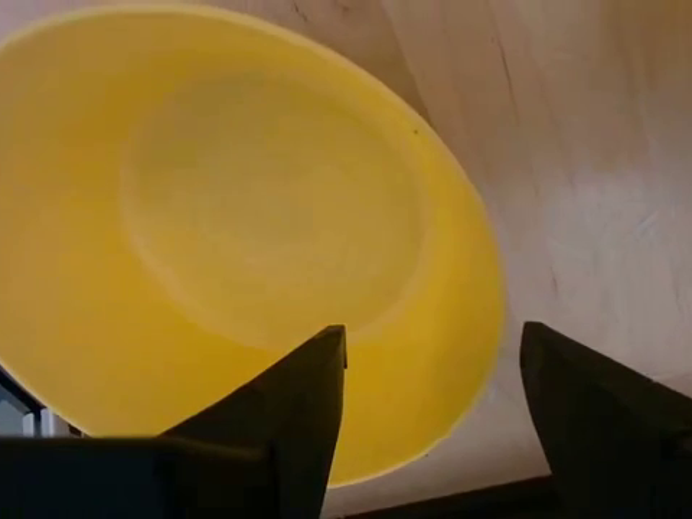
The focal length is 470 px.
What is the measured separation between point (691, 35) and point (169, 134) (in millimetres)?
128

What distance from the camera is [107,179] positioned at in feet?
0.43

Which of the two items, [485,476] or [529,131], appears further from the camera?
[485,476]

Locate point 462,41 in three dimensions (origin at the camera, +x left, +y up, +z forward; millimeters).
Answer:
(-27, 51, 105)

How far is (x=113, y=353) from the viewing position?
0.14 metres

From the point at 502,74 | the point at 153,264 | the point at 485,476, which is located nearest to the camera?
the point at 502,74

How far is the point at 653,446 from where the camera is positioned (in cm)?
5.7

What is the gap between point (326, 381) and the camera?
0.08 m

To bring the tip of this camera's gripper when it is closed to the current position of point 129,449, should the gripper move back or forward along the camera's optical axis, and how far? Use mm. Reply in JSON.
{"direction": "back", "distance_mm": 72}

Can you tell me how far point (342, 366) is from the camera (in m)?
0.10

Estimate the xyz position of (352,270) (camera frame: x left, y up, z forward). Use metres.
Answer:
(-0.002, -0.003, 0.138)

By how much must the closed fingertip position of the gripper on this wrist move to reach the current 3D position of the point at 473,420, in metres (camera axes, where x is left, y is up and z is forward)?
(-0.027, -0.040, 0.059)

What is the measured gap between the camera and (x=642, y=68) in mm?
102

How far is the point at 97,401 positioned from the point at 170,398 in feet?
0.06

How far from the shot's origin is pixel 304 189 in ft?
0.42

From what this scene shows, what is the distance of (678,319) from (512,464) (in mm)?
84

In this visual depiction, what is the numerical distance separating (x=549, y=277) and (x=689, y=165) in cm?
4.6

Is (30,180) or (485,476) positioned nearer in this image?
(30,180)

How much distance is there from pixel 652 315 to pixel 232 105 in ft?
0.44

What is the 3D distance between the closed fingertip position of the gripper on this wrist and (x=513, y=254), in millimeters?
42

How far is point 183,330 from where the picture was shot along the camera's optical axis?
0.15 m

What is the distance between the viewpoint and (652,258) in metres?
0.12

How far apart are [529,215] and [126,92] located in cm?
10.6

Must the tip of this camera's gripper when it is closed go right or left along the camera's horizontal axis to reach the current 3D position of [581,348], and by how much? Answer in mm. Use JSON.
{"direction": "right", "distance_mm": 26}

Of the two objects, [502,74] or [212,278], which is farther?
[212,278]

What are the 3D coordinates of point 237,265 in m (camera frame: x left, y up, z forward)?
(0.033, -0.002, 0.144)

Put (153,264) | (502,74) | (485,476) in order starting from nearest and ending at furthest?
1. (502,74)
2. (153,264)
3. (485,476)
